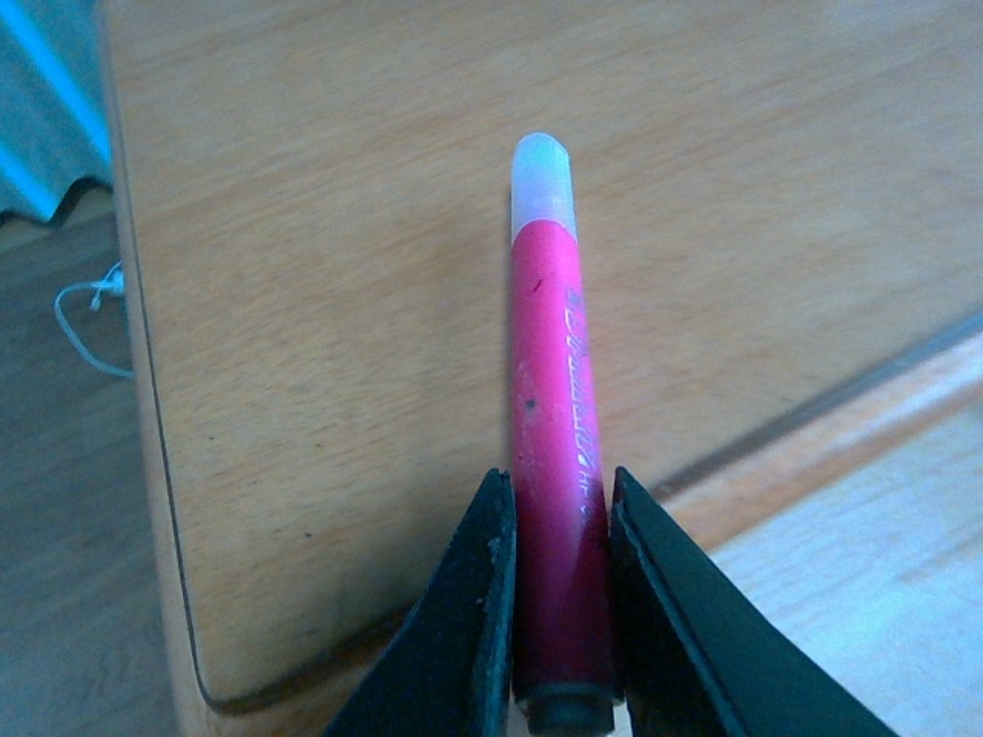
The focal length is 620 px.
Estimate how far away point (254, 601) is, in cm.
11.6
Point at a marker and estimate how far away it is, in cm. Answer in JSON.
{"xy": [564, 684], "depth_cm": 7.6}
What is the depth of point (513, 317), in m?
0.124
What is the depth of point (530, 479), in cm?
9.8
